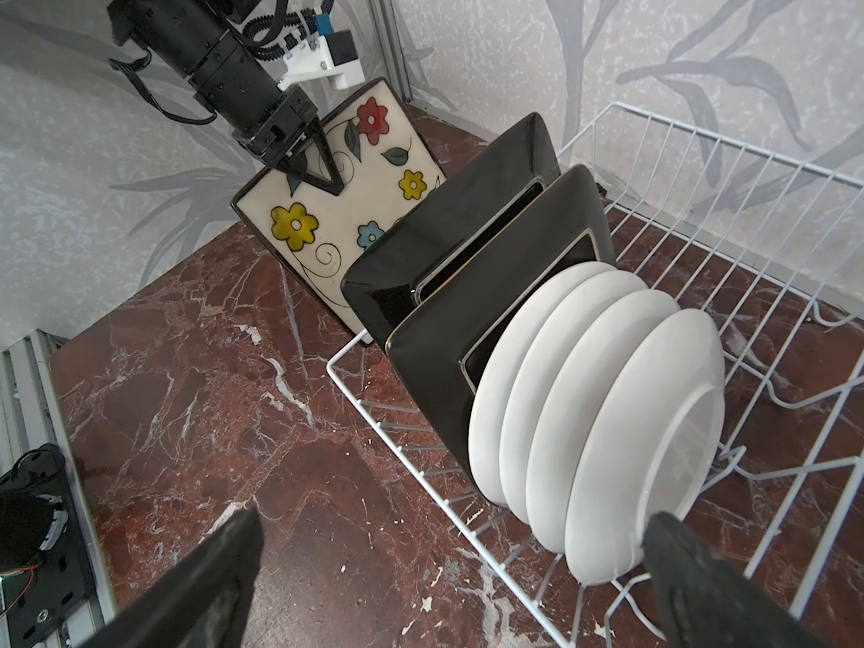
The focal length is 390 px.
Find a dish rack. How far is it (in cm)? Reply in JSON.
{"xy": [780, 244], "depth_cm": 45.4}
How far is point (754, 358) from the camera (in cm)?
40.0
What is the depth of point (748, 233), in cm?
47.4
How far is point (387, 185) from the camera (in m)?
0.463
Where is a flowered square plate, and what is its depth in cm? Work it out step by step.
Position in the image: (314, 227)
Edges: (292, 267), (426, 145)
Size in the image = √((426 − 292)² + (267 − 145)²) = 181 px
Physical size ≈ 20.9 cm
Distance from the camera = focal length × physical size / size in the image = 390 × 20.9 / 181 = 45.0 cm
